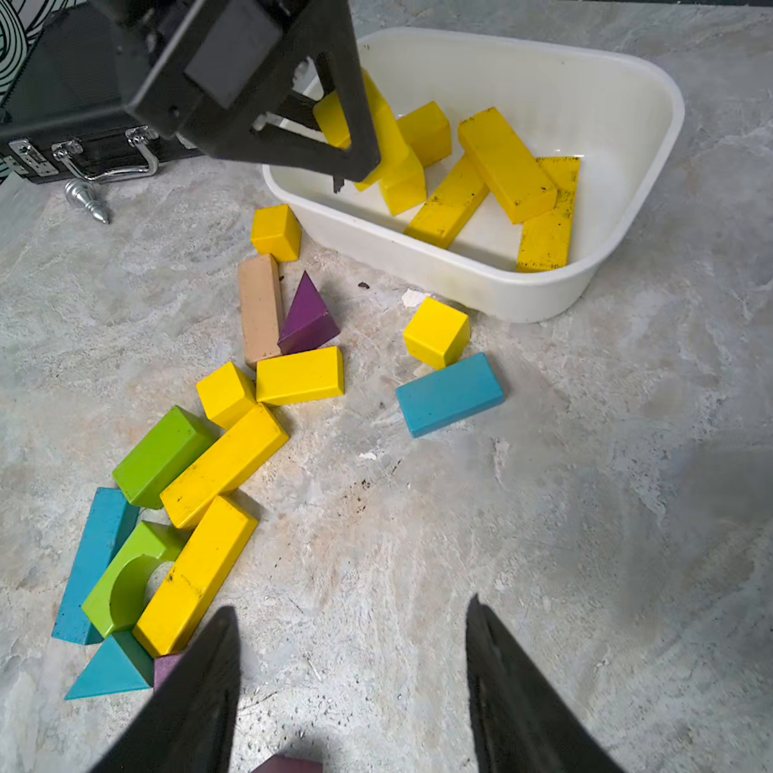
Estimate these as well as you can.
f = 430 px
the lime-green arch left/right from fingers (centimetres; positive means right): -14
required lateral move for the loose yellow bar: left
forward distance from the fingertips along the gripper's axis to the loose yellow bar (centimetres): 13
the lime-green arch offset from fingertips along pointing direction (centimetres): 13
